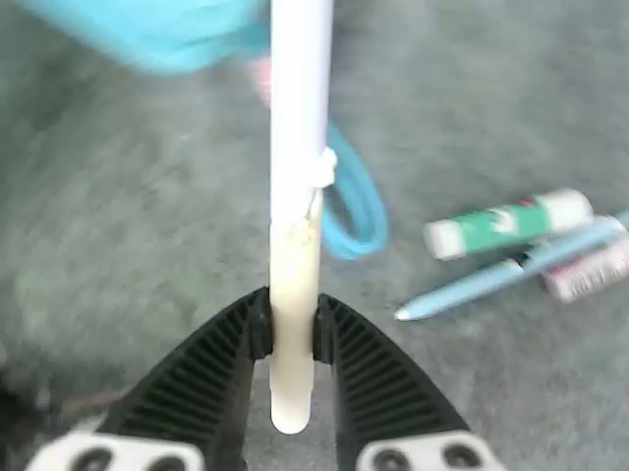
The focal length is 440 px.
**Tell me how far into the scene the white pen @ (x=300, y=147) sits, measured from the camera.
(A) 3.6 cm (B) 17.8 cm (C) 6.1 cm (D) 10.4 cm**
D

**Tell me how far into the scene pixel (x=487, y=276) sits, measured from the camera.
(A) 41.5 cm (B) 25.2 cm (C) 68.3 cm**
B

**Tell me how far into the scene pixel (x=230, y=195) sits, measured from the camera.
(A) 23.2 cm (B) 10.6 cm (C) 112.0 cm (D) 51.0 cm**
A

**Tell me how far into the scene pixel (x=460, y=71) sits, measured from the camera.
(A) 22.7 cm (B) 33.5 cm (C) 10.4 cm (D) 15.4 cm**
A

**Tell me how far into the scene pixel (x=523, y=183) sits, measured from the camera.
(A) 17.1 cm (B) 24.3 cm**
B

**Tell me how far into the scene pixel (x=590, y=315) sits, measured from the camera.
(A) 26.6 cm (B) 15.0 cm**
A

